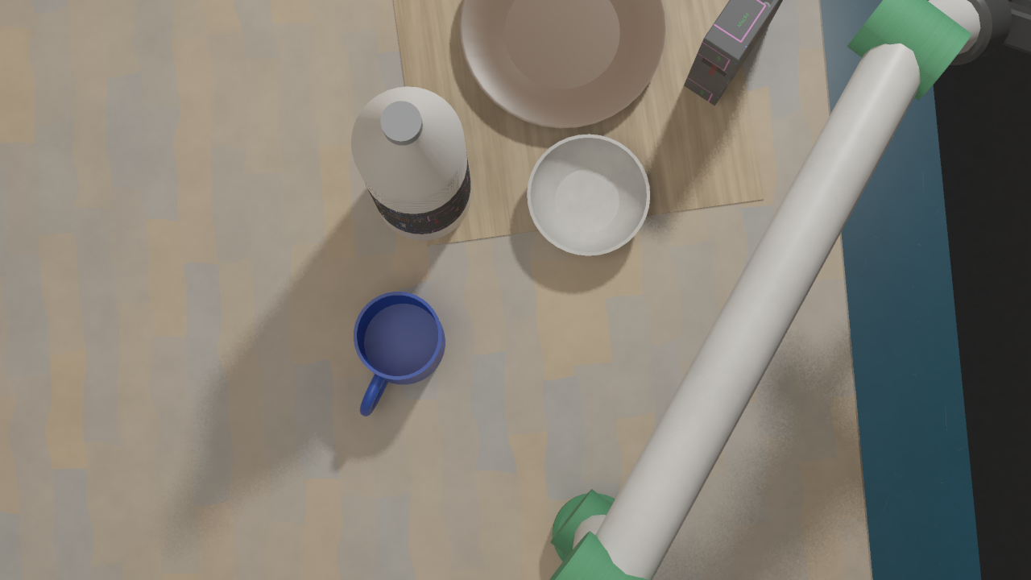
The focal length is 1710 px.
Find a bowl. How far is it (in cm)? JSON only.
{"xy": [588, 195], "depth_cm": 155.5}
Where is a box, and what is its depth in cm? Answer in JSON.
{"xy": [729, 46], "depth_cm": 140.1}
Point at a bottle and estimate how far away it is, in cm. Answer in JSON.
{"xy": [413, 162], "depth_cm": 128.8}
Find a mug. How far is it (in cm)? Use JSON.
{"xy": [397, 342], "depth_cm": 154.1}
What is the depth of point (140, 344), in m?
1.545
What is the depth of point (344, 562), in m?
1.524
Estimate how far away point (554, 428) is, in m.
1.537
